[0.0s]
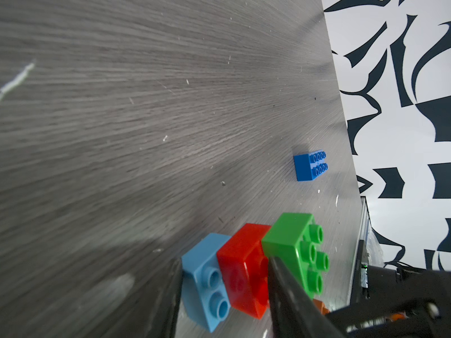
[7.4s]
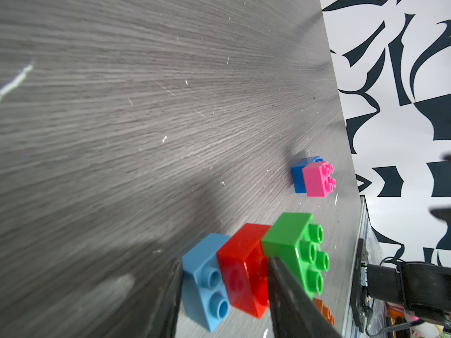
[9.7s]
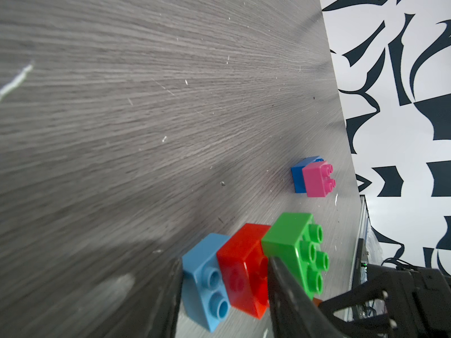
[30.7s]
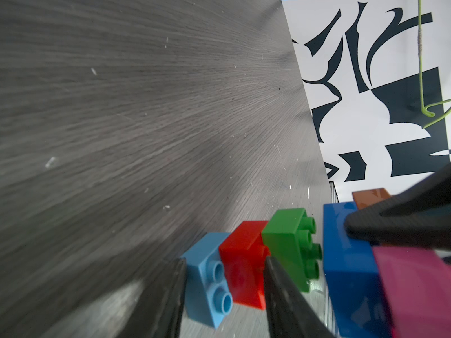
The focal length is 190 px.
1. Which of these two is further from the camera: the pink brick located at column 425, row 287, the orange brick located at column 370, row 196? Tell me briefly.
It's the orange brick.
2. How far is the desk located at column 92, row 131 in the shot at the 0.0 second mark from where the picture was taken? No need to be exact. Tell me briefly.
I'd estimate 8 cm.
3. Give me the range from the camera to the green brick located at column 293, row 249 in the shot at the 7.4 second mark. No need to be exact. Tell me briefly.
Its depth is about 9 cm.
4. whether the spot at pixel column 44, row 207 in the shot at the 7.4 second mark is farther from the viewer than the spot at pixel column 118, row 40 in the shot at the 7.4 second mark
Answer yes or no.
No
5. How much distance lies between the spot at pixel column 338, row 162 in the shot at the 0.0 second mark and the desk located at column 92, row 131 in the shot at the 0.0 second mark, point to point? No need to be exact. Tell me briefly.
About 46 cm.
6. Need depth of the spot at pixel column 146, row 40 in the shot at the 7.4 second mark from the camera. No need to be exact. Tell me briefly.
Roughly 10 cm from the viewpoint.
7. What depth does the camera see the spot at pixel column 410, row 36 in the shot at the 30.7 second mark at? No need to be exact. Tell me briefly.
Somewhere near 45 cm.
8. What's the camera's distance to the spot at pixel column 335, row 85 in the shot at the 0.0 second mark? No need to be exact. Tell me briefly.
52 cm from the camera.
